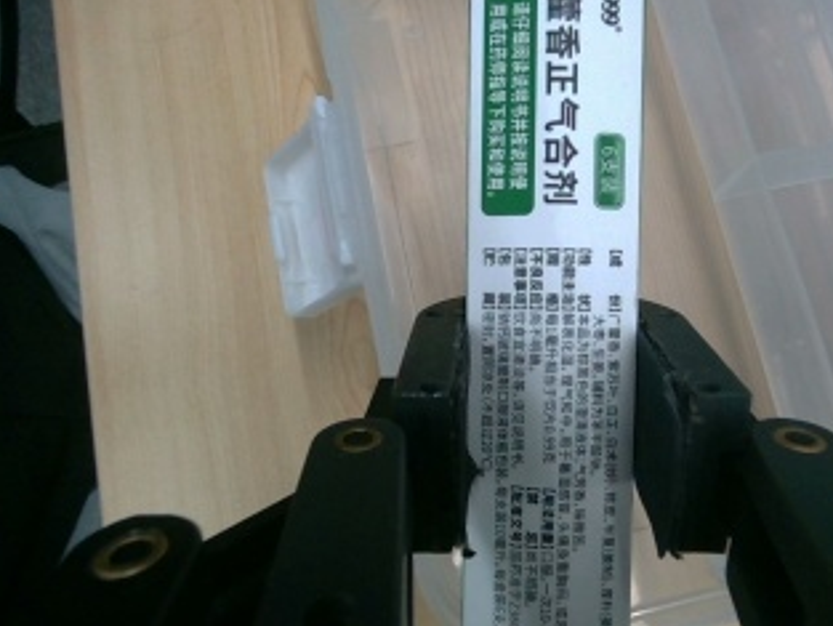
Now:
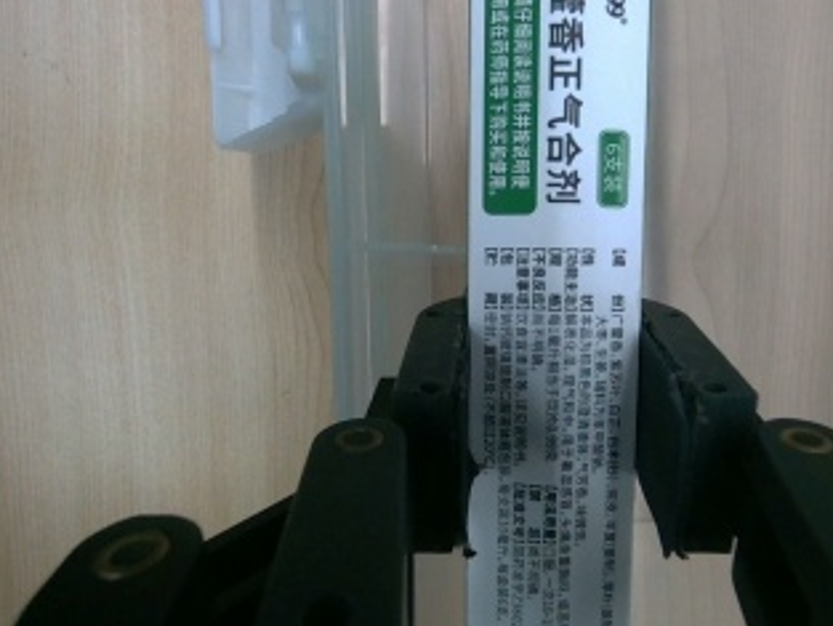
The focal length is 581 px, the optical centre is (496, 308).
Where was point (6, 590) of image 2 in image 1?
out of view
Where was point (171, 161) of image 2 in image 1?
[239, 340]
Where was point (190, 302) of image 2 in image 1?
[261, 436]
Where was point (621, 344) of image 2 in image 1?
moved
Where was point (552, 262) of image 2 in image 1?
moved
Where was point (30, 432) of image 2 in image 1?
hidden
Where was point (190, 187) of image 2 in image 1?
[253, 355]
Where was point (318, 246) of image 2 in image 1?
[348, 378]
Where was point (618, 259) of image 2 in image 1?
moved
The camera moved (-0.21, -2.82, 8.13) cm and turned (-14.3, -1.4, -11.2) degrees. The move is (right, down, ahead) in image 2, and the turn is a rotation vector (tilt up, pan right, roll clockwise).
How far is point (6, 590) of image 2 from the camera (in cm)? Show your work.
Match in image 1: out of view, so can't triangulate
Depth ≈ 20.1 cm
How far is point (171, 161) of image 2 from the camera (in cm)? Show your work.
Match in image 1: (239, 340)
Lens distortion: small
With the camera's turn undone = (239, 340) rotated by (14.3, 1.4, 11.2) degrees = (262, 144)
Parallax in x = 262 - 171 = 91 px
Pixels from centre = 262 - 496 = -234 px
Depth = (focal length · move right - pixels from centre · move ahead) / parallax = (581 · (-0.21) - (-234) · 8.13) / 91 = (-122.01 - (-1902.42)) / 91 = 1780.41 / 91 = 19.6 cm
